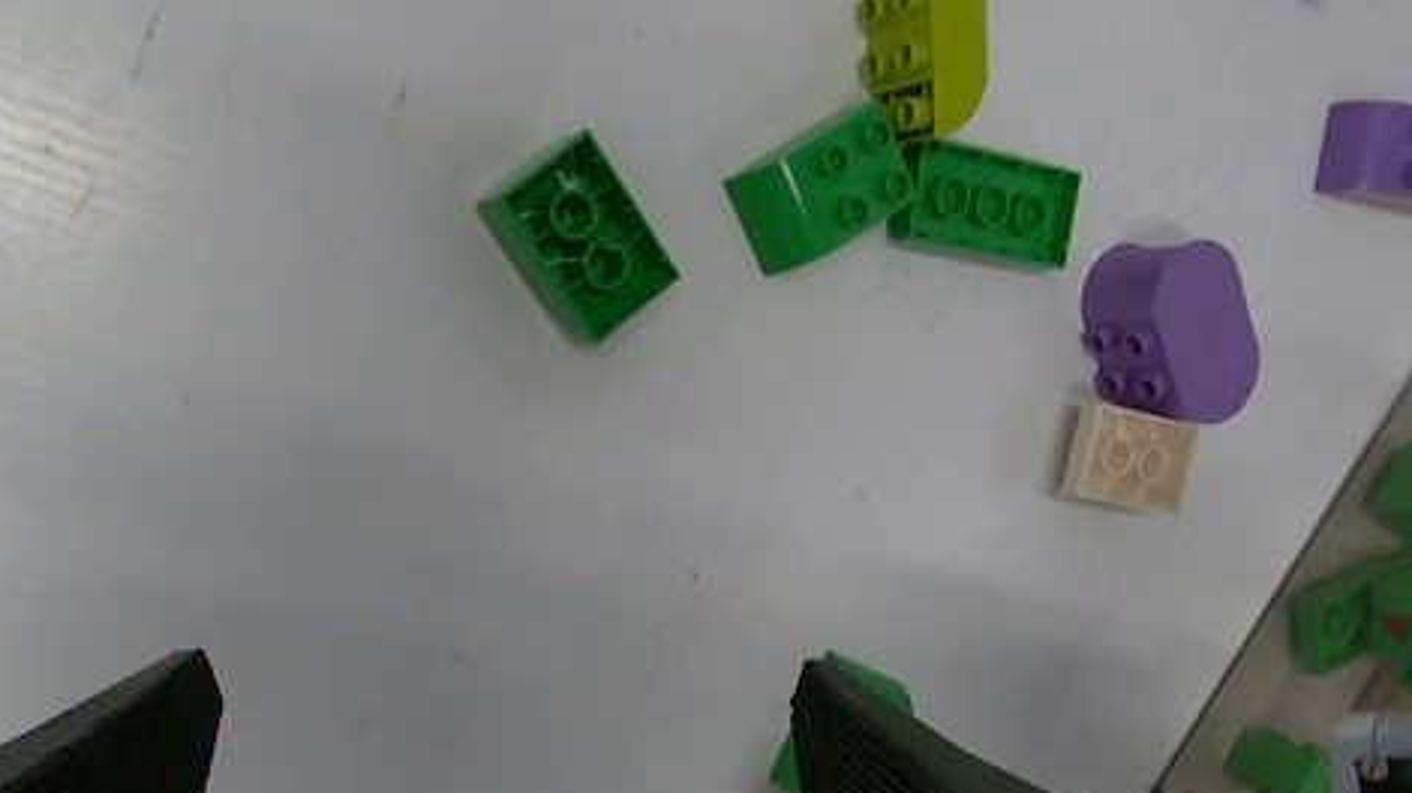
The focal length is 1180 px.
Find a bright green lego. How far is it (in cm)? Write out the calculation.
Position in the image: (566, 223)
Opposite edges: (529, 165), (629, 315)
Apparent size = sqrt((629 - 529)^2 + (315 - 165)^2) = 180 px
Real size: about 4.8 cm
Depth = focal length * real size / apparent size = 1180 * 4.8 / 180 = 31.5 cm
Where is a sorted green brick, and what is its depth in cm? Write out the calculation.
Position in the image: (986, 202)
Opposite edges: (976, 252), (995, 151)
Apparent size = sqrt((995 - 976)^2 + (252 - 151)^2) = 103 px
Real size: about 3.1 cm
Depth = focal length * real size / apparent size = 1180 * 3.1 / 103 = 35.5 cm
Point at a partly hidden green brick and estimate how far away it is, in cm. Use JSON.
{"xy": [1281, 767], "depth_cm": 44.7}
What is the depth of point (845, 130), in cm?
33.5
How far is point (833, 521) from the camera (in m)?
0.38
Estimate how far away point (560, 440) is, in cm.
34.1
